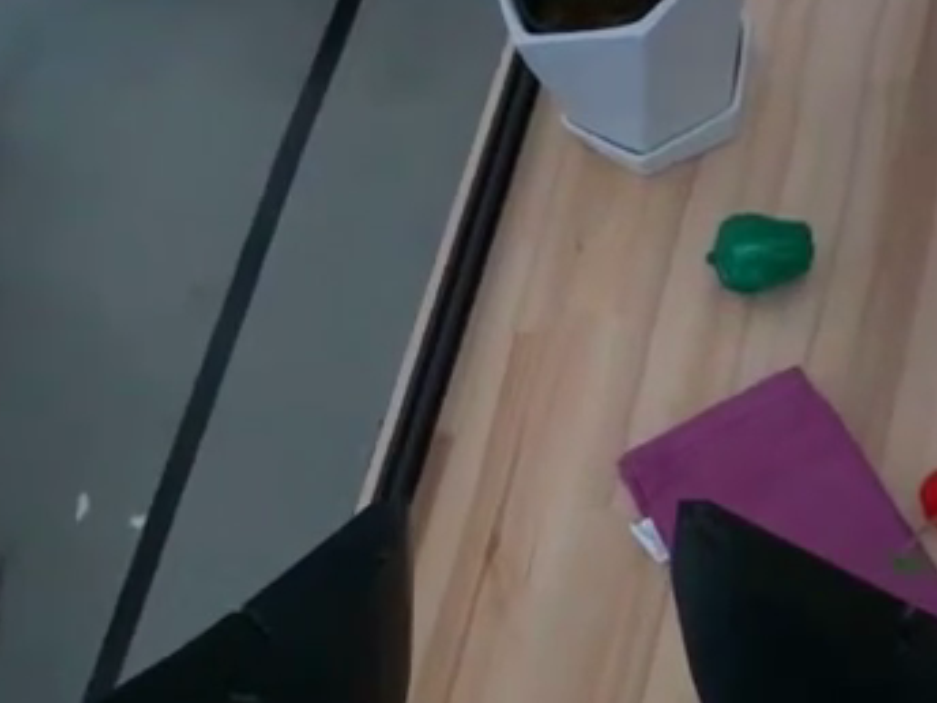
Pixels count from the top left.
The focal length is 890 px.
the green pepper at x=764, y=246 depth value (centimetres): 49.5
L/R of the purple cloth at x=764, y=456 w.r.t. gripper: right
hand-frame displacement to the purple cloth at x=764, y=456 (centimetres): right by 15.5, then down by 14.5, then forward by 35.2
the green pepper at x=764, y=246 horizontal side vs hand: right
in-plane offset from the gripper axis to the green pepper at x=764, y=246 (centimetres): right by 15.7, then down by 3.6
